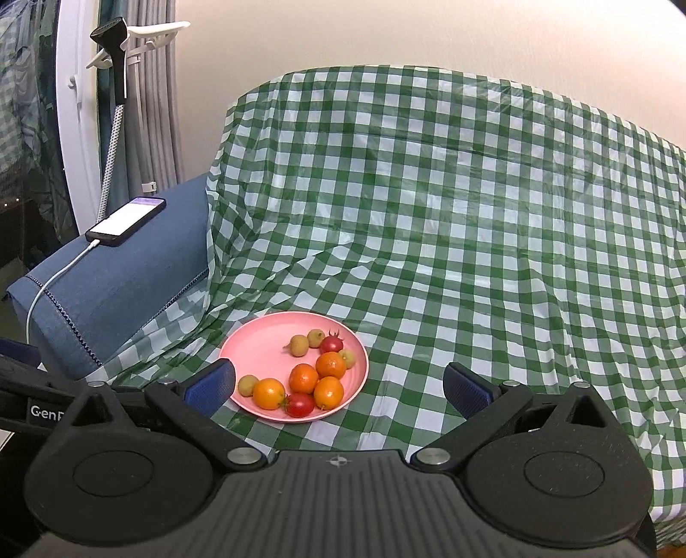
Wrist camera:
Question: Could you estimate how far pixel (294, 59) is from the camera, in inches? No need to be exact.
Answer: 31 in

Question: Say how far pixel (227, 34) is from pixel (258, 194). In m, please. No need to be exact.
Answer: 0.66 m

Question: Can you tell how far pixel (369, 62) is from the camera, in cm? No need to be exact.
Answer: 73 cm

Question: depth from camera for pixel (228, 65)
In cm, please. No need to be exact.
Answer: 84 cm

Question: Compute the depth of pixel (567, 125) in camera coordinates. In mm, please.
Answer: 567 mm

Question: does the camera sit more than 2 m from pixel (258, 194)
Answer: No

